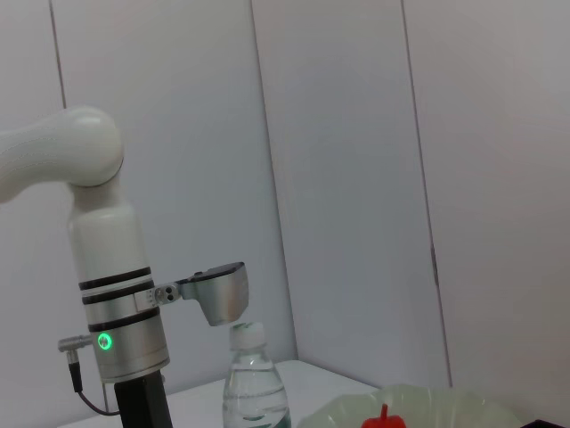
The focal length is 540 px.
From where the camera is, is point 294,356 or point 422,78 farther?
point 294,356

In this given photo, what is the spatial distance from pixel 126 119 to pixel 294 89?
0.934ft

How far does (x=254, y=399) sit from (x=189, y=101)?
62.2cm

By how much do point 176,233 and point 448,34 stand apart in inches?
21.35

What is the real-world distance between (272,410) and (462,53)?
0.426 metres

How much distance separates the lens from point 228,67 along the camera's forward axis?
3.259 feet

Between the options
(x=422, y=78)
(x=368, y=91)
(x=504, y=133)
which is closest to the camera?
(x=504, y=133)

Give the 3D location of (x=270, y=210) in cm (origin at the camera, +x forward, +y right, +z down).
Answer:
(102.8, -4.0, -0.8)

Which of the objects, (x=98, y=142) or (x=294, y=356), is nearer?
(x=98, y=142)

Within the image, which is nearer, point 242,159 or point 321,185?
point 321,185

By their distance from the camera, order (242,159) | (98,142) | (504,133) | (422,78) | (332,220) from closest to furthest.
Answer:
1. (98,142)
2. (504,133)
3. (422,78)
4. (332,220)
5. (242,159)

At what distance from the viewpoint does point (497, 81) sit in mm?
567

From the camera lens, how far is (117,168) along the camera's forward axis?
41.8 centimetres

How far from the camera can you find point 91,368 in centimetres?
84.9

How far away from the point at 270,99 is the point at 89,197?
63.4cm

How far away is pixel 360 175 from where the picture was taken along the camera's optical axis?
787mm

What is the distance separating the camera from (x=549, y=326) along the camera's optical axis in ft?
1.786

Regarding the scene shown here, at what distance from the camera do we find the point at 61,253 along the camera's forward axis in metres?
0.833

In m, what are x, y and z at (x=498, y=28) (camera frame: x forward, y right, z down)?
(0.560, 0.213, -0.192)

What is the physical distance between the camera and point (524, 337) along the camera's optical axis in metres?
0.573

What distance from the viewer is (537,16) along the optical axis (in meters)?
0.521

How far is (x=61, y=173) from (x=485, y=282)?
452mm

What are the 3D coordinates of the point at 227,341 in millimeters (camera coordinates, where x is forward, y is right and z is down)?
(969, -114, 228)
